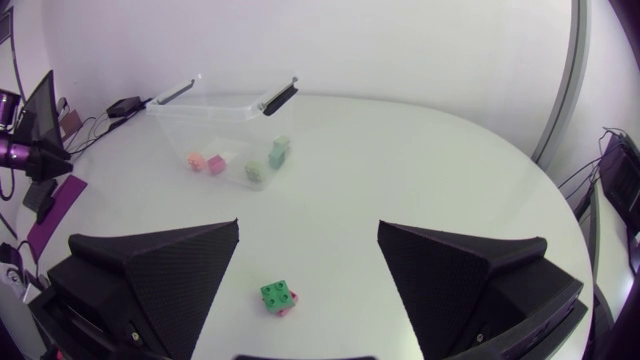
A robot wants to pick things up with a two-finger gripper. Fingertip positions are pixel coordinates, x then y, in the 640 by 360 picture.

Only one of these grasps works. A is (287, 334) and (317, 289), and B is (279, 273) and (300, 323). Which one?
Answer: B

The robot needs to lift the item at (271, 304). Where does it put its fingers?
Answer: [[268, 280], [292, 323]]

